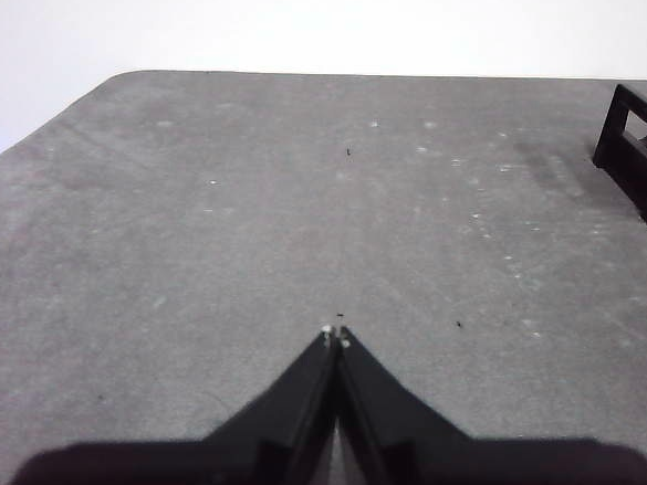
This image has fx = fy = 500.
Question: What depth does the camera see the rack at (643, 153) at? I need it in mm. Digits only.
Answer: 424

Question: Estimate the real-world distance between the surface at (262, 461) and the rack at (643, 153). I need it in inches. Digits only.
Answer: 18.6

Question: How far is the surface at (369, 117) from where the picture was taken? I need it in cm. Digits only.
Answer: 60.5

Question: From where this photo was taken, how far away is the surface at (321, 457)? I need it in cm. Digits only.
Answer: 10.5

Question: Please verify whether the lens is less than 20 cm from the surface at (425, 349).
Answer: no

